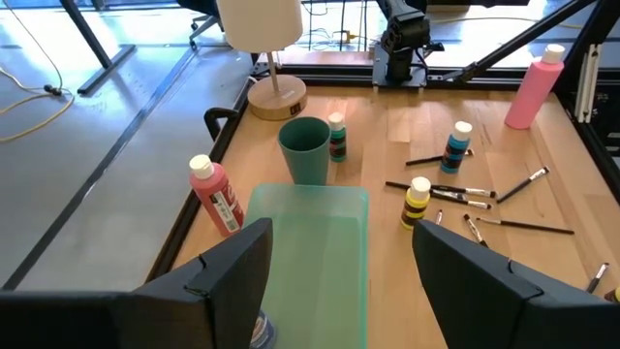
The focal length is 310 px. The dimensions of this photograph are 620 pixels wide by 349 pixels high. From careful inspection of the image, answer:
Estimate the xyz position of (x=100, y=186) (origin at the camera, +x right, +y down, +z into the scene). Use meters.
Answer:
(-1.237, 0.052, 1.808)

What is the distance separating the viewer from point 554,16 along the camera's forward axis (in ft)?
1.965

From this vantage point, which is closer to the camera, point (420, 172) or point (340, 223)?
point (340, 223)

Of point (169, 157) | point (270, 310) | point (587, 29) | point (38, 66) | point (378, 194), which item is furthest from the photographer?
point (38, 66)

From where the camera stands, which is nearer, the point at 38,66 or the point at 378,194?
the point at 378,194

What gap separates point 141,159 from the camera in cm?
193.1

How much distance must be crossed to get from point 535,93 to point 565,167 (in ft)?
0.481

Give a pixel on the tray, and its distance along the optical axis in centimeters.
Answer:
(310,241), 51.4 centimeters

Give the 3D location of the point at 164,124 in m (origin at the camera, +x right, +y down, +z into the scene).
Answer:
(-1.022, -0.365, 2.146)

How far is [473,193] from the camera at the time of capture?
0.547 meters

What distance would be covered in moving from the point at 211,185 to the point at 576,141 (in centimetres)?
68.6

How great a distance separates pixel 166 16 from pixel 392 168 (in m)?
3.691

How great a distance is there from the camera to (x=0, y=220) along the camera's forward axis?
1.697 m

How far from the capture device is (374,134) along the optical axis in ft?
2.190

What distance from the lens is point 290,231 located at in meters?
0.530

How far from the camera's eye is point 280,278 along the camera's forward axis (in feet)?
1.566

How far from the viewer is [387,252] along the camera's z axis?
1.610ft

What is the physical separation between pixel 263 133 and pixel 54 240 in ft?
5.092
